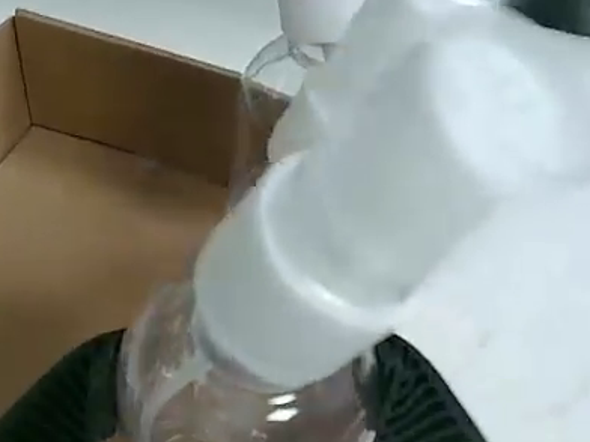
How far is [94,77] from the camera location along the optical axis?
25.1cm

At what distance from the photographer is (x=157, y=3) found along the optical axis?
1.175 feet

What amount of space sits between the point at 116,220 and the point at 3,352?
0.218ft

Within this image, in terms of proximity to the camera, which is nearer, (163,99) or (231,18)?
(163,99)

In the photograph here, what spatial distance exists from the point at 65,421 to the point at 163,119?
0.17 meters

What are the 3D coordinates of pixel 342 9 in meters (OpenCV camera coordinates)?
(0.010, -0.046, 0.154)

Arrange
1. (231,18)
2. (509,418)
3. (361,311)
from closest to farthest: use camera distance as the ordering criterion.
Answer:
(361,311), (509,418), (231,18)

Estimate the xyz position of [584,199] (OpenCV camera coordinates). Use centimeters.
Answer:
(12.3, -0.9, 30.9)

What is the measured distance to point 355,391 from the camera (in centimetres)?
11.9

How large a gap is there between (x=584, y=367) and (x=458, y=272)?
0.05 metres

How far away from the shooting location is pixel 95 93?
25.7 cm

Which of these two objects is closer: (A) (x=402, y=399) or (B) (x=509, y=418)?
(A) (x=402, y=399)

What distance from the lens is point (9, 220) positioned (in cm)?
25.0

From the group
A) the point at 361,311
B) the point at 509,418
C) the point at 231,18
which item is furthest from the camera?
the point at 231,18

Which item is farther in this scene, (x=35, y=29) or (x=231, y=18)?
(x=231, y=18)

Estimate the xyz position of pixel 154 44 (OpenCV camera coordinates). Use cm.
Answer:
(-7.0, -8.8, 33.7)

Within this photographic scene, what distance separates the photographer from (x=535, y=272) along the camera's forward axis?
0.28 metres

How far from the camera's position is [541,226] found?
0.963ft

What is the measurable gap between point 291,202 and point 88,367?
0.163 ft

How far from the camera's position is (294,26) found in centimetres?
15.9

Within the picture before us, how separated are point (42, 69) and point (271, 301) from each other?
0.20m

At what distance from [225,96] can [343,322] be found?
0.16 metres

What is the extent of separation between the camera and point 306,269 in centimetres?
9.4
